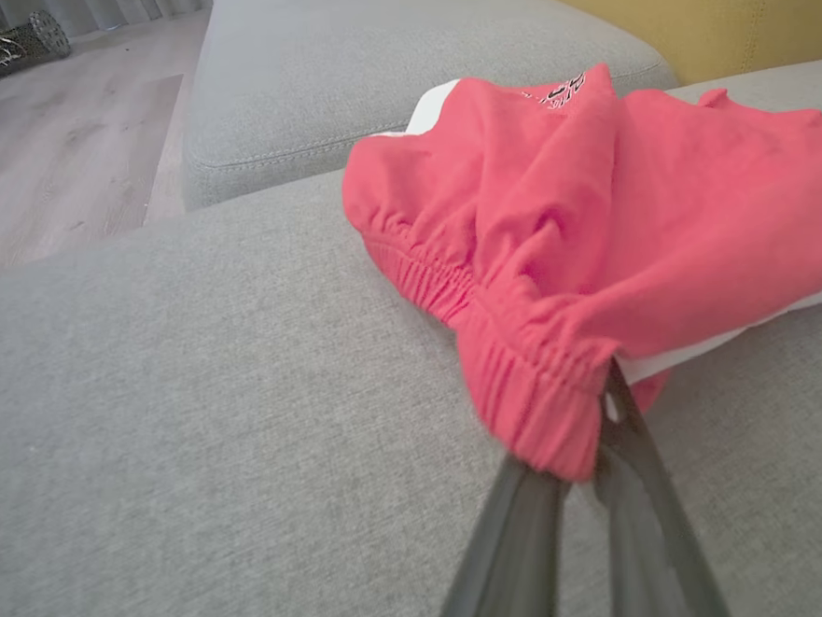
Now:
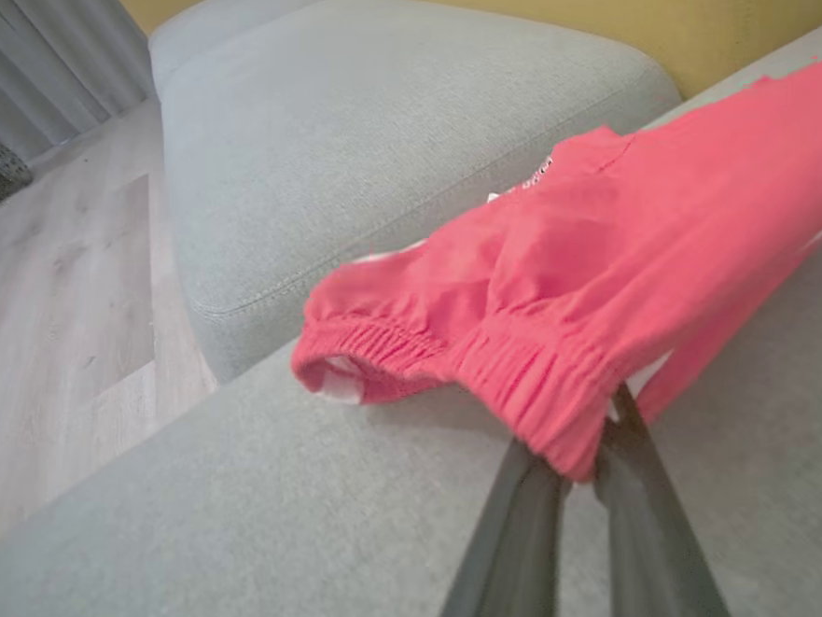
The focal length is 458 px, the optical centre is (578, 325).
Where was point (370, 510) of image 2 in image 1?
[281, 280]
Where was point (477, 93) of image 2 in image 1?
[497, 44]
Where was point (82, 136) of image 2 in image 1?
[130, 27]
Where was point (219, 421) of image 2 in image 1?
[181, 218]
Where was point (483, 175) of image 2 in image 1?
hidden
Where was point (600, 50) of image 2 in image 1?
[619, 39]
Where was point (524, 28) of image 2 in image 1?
[560, 8]
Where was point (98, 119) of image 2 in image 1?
[149, 16]
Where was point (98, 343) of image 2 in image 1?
[90, 211]
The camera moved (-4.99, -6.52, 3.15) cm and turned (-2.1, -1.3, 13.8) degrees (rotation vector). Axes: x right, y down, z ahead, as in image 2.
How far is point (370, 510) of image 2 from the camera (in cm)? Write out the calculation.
Match in image 1: (281, 280)
Lens distortion: small
With the camera's turn undone = (281, 280) rotated by (2.1, 1.3, -13.8) degrees = (291, 334)
Disparity in y = 334 − 510 = -176 px
Pixels from centre = 334 − 325 = 9 px
Depth = (focal length × move down − pixels from centre × move ahead) ÷ disparity = (458 × (-6.52) − 9 × 3.15) ÷ (-176) = (-2986.16 − 28.35) ÷ (-176) = -3014.51 ÷ (-176) = 17.1 cm
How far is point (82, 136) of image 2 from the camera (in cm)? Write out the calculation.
Match in image 1: (130, 27)
Lens distortion: too large to triangulate
Estimated depth ≈ 227.2 cm
